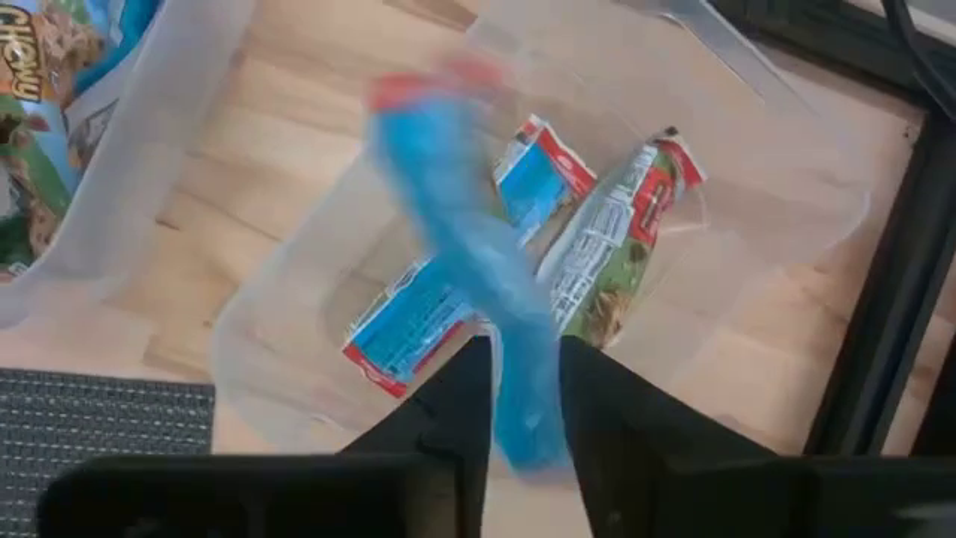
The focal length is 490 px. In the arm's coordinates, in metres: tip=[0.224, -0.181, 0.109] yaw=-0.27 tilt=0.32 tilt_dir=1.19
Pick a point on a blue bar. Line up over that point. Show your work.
Blue bar: at (465, 245)
Where the gripper would land: (492, 301)
Error right in the image ≈ -0.013 m
Error up in the image ≈ 0.025 m
Image right, in the arm's axes = (cos(yaw), sin(yaw)) = (cos(-0.27), sin(-0.27)) = (0.964, -0.267)
Image up, in the arm's axes = (-sin(yaw), cos(yaw)) = (0.267, 0.964)
Move = error right × image right + error up × image up = -0.013 × (0.964, -0.267) + 0.025 × (0.267, 0.964) = (-0.006, 0.028) m
Target = tip + move = (0.224, -0.181) + (-0.006, 0.028) = (0.218, -0.153) m
Length of the move = √((-0.006)² + 0.028²) = 0.029 m
Already lined up (within 0.02 m)? 0.029 ≥ 0.02, so no
